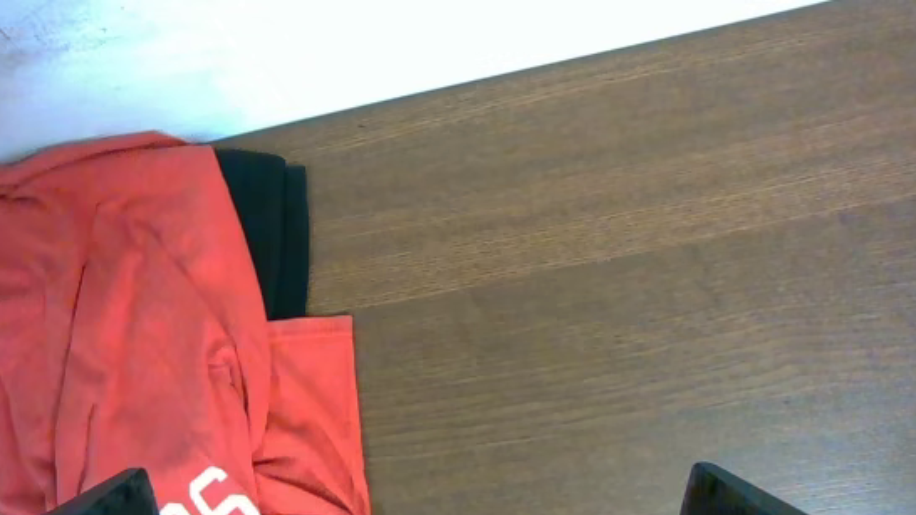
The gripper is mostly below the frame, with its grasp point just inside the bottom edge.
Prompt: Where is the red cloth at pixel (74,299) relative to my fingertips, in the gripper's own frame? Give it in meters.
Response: left by 0.239, down by 0.088, forward by 0.262

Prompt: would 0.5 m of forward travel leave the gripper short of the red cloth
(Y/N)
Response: N

